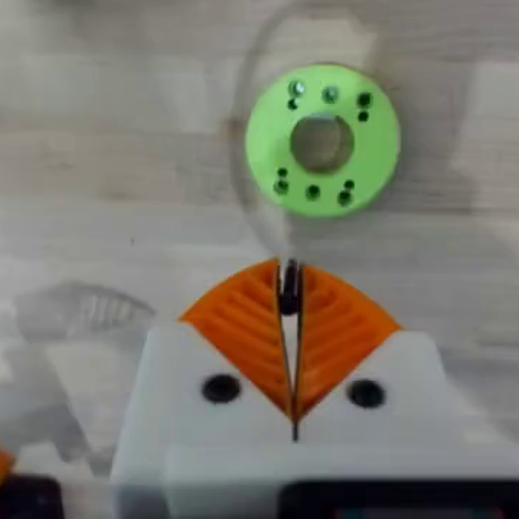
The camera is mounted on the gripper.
Q1. Quick check: width of the green disc at (323, 91) in inches? Just the number.
A1. 3.5

Q2. What's the camera depth reading for the green disc at (323, 91) in inches? Just the number.
A2. 11.7

